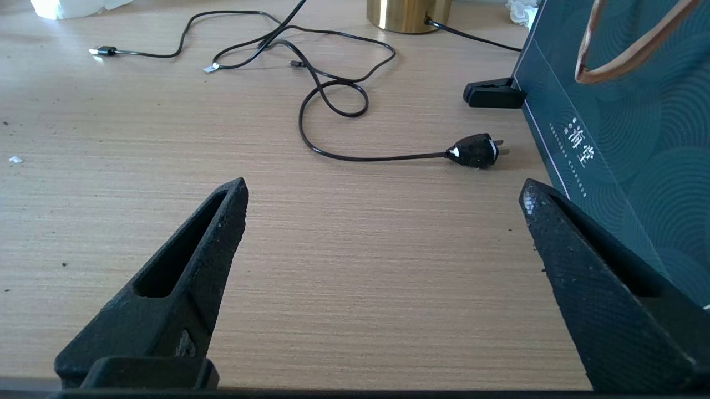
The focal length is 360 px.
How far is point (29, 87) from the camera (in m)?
0.416
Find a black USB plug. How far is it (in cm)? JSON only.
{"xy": [474, 153], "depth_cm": 34.3}
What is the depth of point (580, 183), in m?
0.306
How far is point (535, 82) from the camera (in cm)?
39.0
